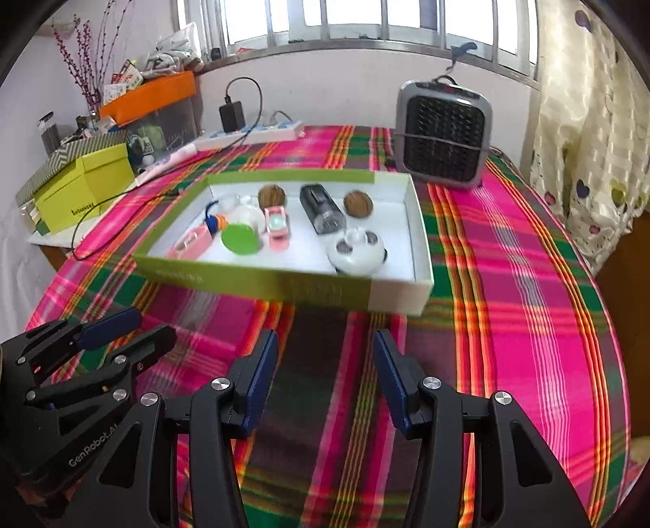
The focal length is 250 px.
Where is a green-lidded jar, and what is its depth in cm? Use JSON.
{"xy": [240, 238], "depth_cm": 19.9}
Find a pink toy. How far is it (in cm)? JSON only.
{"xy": [277, 224], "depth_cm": 20.4}
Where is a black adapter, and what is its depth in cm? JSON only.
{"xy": [231, 115], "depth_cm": 42.3}
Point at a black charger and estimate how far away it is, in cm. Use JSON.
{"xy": [322, 209], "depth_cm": 21.6}
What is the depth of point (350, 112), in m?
0.52
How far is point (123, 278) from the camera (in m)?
0.21
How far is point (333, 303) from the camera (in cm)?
16.5
